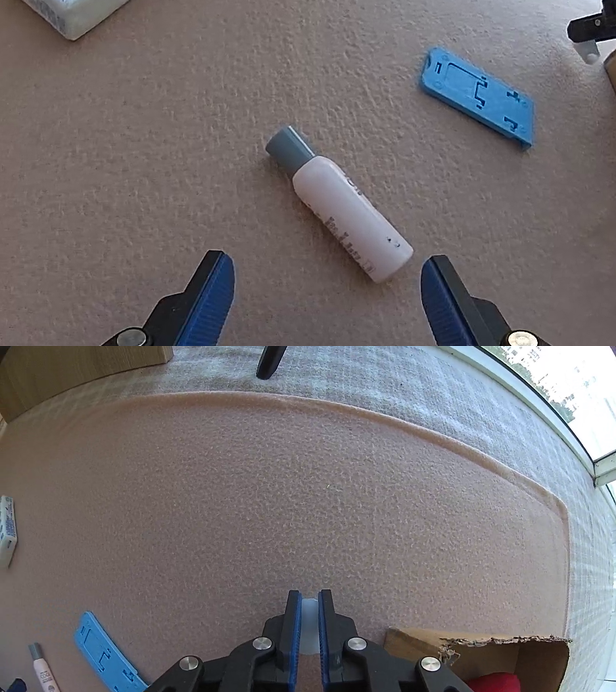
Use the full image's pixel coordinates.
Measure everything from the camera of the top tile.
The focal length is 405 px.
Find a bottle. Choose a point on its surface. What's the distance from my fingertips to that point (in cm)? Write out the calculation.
Where the fingertips would meet: at (326, 258), depth: about 13.1 cm
Bottle: at (338, 204), depth: about 14.9 cm
Ahead = object depth - fingertip depth = 14.9 - 13.1 = 1.8 cm
Right of the fingertips: about 0.4 cm
Down from the fingertips: about -1.6 cm
Straight-line distance = sqrt(ahead^2 + right^2 + down^2) = sqrt(1.8^2 + 0.4^2 + (-1.6)^2) = 2.4 cm
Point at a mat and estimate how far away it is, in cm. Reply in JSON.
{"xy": [127, 165], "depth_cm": 14.8}
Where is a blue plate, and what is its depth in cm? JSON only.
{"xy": [477, 98], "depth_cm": 21.7}
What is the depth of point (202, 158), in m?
0.159
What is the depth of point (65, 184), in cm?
13.6
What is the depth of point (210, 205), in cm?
15.2
